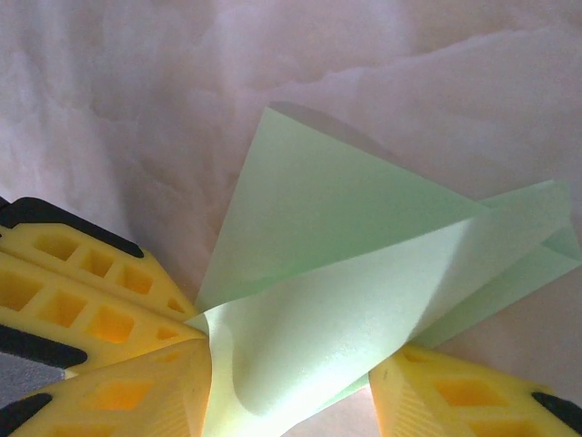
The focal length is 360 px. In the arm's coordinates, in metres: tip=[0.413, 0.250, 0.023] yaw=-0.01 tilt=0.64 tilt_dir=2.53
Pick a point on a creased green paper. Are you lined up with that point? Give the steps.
Creased green paper: pixel (346, 257)
Spot straight below the gripper: (299, 352)
Gap right in the image ≈ 0.011 m
Gap up in the image ≈ 0.027 m
Image right, in the arm's axes = (cos(yaw), sin(yaw)) = (cos(-0.01), sin(-0.01)) = (1.000, -0.010)
Image up, in the arm's axes = (-sin(yaw), cos(yaw)) = (0.010, 1.000)
Move = gap right * image right + gap up * image up = 0.011 * (1.000, -0.010) + 0.027 * (0.010, 1.000) = (0.011, 0.027) m
Target = tip + move = (0.413, 0.250) + (0.011, 0.027) = (0.424, 0.277) m
Length of the move = sqrt(0.011^2 + 0.027^2) = 0.029 m
Lined up (within 0.02 m)? 0.029 >= 0.02, so no
